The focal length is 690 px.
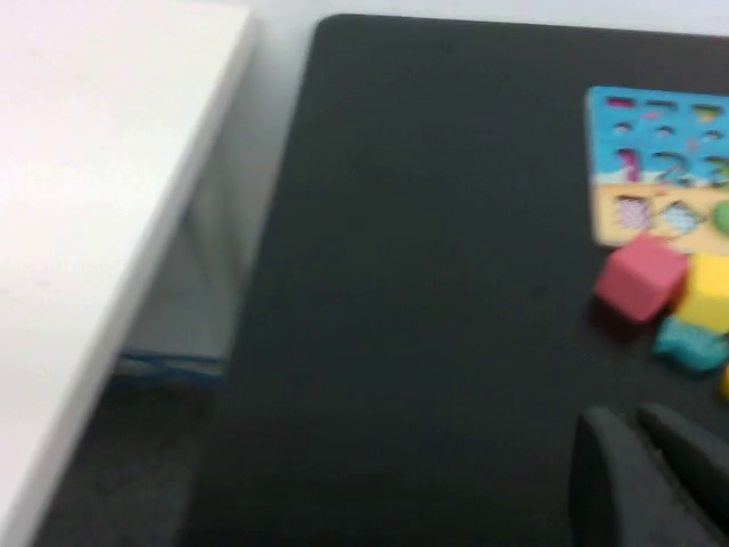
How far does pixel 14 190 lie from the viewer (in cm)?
52.6

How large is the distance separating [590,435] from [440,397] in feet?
1.054

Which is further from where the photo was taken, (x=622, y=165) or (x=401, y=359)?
(x=622, y=165)

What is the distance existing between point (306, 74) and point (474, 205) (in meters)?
0.218

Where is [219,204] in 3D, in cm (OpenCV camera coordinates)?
(-19.2, -9.8, 89.9)

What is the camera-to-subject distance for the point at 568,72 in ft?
2.133

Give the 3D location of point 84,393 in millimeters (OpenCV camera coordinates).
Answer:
(-174, 70, 431)

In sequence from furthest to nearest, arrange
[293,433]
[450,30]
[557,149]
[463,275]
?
[450,30] > [557,149] > [463,275] > [293,433]

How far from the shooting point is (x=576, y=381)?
1.430 ft

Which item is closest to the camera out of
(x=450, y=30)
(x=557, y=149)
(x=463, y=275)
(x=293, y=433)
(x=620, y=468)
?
(x=620, y=468)

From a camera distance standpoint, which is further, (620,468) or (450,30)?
(450,30)

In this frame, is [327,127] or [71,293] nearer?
[71,293]

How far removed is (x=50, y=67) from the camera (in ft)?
2.066

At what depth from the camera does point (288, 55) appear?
74.8 cm

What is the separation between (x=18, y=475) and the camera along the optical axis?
0.380 m

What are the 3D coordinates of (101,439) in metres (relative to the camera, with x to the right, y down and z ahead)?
(-0.486, 0.292, 1.280)

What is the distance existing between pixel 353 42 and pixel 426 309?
1.080 feet

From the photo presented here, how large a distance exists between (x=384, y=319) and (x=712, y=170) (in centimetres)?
30.4

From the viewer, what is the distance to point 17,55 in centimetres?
64.2

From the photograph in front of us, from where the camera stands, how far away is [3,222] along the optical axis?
503 millimetres

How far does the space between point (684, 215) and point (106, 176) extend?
1.447ft

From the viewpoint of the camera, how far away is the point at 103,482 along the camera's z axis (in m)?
1.225

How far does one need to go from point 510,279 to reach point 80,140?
360 millimetres
